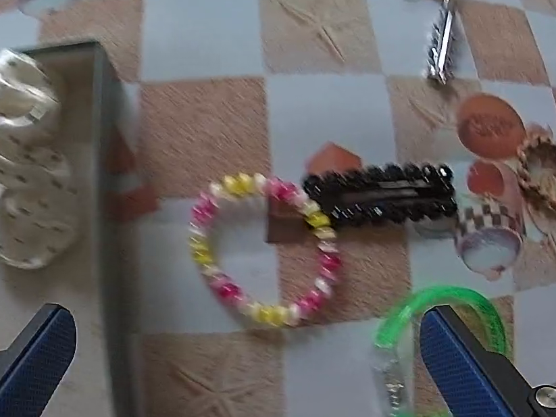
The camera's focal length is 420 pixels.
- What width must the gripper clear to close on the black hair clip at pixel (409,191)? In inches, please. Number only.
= 1.1
